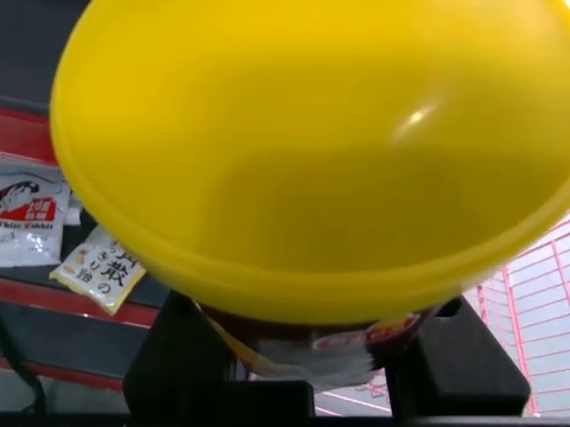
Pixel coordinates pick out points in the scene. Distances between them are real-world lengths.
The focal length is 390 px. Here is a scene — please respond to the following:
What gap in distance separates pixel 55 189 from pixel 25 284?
0.167 metres

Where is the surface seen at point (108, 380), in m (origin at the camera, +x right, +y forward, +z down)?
(-0.432, 0.926, 0.407)

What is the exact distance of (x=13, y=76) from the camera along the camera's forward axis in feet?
0.977

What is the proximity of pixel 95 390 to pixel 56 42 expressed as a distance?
910mm

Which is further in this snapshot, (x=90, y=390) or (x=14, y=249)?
(x=90, y=390)

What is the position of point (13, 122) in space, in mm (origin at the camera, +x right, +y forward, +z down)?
(-205, 283, -68)

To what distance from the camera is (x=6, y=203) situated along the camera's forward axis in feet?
2.085

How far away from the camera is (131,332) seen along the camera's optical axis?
0.990 m

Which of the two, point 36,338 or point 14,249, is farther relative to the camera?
point 36,338

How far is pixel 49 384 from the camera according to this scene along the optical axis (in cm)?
93.5

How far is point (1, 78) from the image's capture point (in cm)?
29.4

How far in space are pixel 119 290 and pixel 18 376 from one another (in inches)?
22.13

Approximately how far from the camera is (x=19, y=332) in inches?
36.50

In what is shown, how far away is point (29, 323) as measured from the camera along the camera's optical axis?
0.944 meters

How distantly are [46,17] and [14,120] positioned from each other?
0.135 m

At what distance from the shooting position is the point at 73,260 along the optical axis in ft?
2.056

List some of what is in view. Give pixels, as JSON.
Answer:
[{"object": "yellow lid", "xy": [331, 141]}]
